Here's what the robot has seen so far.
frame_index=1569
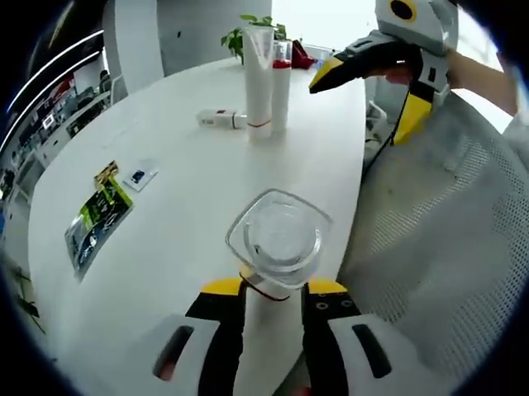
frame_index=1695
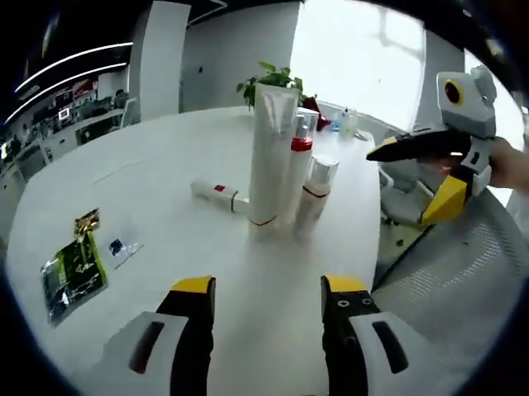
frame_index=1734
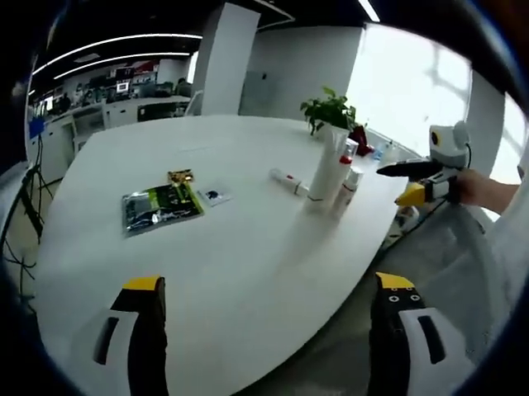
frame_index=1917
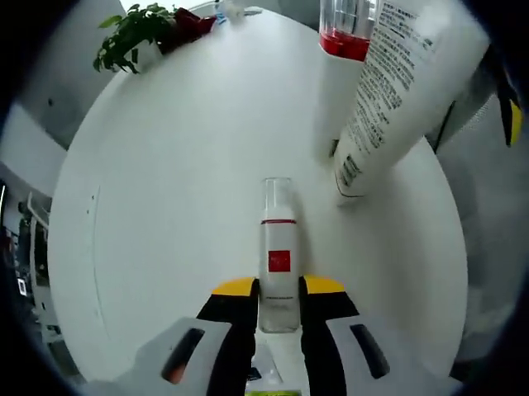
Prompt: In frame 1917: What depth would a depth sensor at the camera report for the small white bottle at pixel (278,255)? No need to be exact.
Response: 0.11 m

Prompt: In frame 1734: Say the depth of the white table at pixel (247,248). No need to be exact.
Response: 0.27 m

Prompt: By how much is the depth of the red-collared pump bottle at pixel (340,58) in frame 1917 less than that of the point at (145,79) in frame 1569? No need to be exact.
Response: 1.66 m

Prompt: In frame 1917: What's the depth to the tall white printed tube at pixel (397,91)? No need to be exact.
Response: 0.04 m

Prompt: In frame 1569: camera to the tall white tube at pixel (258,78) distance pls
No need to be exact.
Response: 0.20 m

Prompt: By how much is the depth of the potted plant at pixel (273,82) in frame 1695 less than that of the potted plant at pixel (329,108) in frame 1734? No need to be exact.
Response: 0.16 m

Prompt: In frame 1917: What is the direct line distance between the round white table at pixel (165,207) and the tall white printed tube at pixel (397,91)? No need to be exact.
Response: 0.23 m

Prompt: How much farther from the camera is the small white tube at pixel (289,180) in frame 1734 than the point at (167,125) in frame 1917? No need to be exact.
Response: 0.19 m

